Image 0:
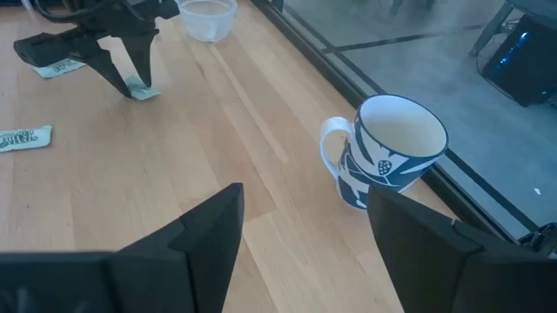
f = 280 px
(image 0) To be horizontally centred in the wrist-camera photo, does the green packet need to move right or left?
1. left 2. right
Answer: 2. right
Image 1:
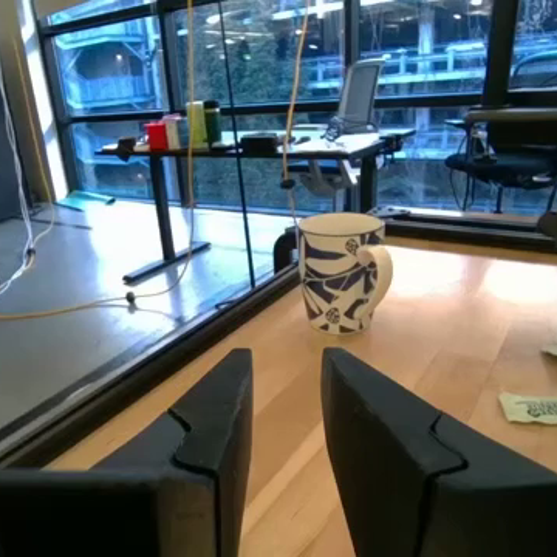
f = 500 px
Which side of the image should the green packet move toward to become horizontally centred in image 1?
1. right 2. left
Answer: 2. left
